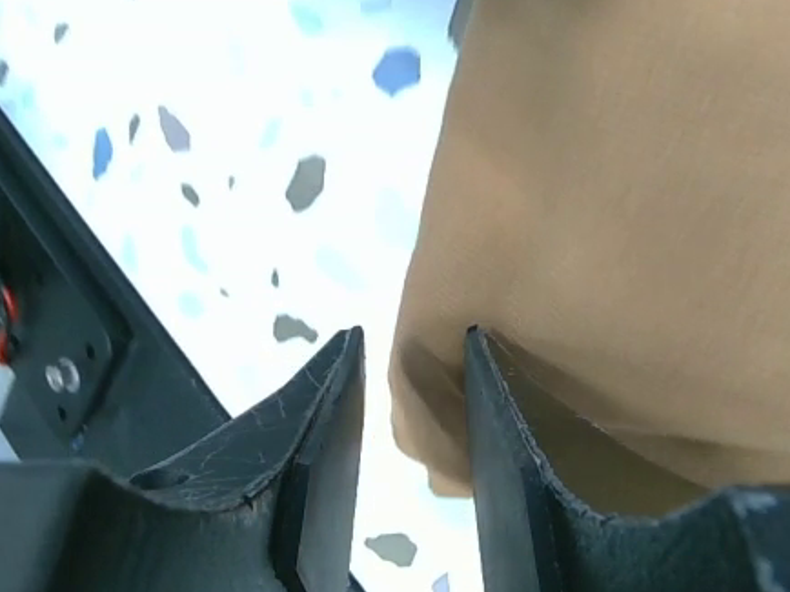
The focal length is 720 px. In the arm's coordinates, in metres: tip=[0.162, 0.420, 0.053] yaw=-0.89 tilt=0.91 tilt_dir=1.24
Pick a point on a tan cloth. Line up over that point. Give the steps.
Tan cloth: at (708, 184)
Where the gripper would land: (433, 338)
Offset right in the image ≈ 0.055 m
Offset up in the image ≈ 0.035 m
Image right, in the arm's axes = (cos(yaw), sin(yaw)) = (cos(-0.89), sin(-0.89)) = (0.629, -0.777)
Image up, in the arm's axes = (-sin(yaw), cos(yaw)) = (0.777, 0.629)
Move = offset right × image right + offset up × image up = 0.055 × (0.629, -0.777) + 0.035 × (0.777, 0.629) = (0.062, -0.021) m
Goal = tip + move = (0.162, 0.420) + (0.062, -0.021) = (0.224, 0.399) m
Length of the move = √(0.062² + (-0.021)²) = 0.065 m
Already lined up (within 0.02 m)? 0.065 ≥ 0.02, so no
